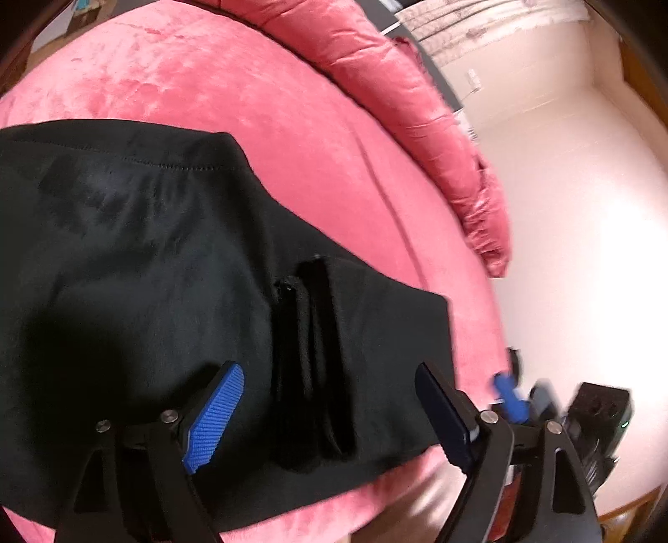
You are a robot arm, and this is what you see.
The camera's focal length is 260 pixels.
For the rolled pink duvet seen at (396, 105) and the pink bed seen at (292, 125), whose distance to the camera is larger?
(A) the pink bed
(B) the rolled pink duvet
B
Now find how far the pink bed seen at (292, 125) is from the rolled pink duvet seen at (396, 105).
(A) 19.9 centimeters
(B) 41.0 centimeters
B
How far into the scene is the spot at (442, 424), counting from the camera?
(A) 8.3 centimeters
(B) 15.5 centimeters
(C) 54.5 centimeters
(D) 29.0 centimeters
A
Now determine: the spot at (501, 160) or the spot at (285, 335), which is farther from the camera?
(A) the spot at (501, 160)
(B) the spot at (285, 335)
A
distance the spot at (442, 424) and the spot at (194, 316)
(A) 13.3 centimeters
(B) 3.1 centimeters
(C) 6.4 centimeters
A
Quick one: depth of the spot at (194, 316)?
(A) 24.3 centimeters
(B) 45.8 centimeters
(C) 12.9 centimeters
C
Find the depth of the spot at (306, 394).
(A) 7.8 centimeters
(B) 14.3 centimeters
B
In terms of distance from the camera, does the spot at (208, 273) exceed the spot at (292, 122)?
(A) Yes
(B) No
B
